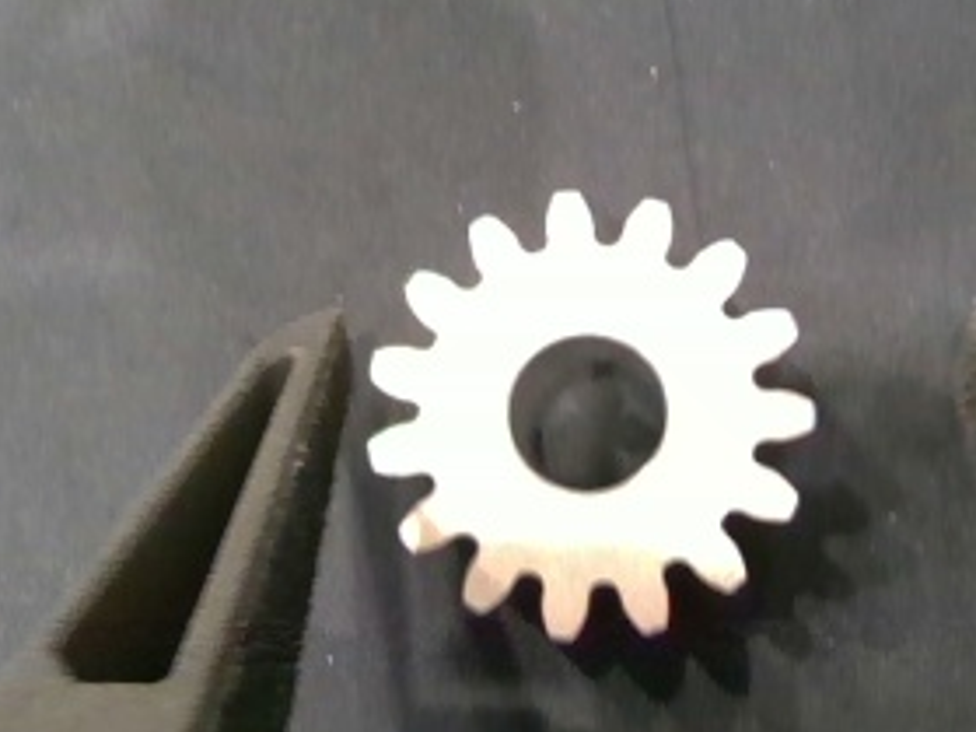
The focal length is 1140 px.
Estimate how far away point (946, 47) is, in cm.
13.5
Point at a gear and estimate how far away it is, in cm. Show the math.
Position in the image: (592, 292)
Edge pixels: (423, 411), (814, 426)
Apparent size = √((814 − 423)² + (426 − 411)²) = 391 px
Real size ≈ 3.6 cm
Depth = focal length × real size / apparent size = 1140 × 3.6 / 391 = 10.5 cm
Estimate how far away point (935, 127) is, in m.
0.13
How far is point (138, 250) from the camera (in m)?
0.14
